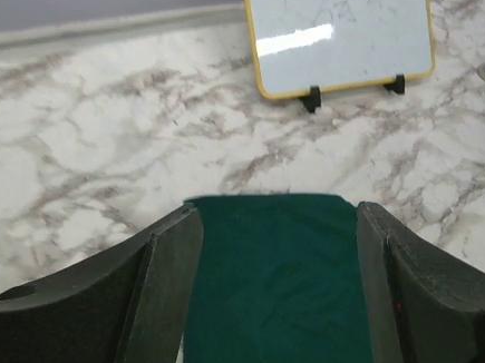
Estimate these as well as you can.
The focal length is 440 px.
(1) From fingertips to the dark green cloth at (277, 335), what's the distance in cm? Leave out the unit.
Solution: 31.6
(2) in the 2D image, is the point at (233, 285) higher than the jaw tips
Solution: no
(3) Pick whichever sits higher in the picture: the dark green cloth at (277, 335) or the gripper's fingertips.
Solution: the gripper's fingertips
